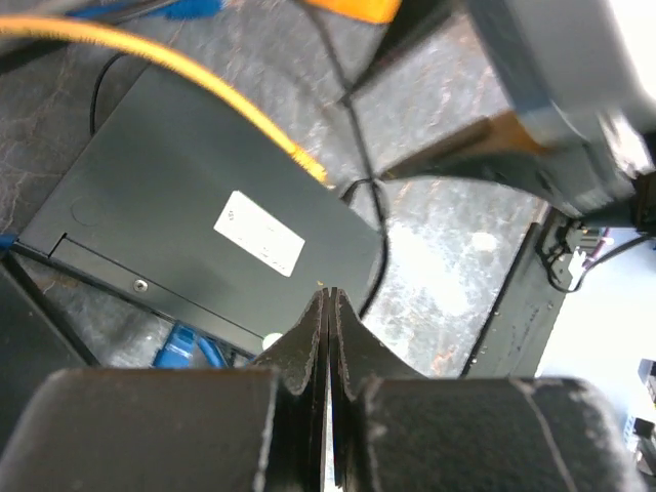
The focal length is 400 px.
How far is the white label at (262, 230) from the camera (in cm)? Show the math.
Actual size ≈ 2.0 cm
Endpoints: (249, 251), (272, 218)
Apparent size = √((272 − 249)² + (251 − 218)²) = 40 px
Depth = focal length × actual size / apparent size = 400 × 2.0 / 40 = 20.0 cm
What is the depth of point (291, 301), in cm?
20.4
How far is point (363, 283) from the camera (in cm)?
24.1
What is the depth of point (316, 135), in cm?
25.1
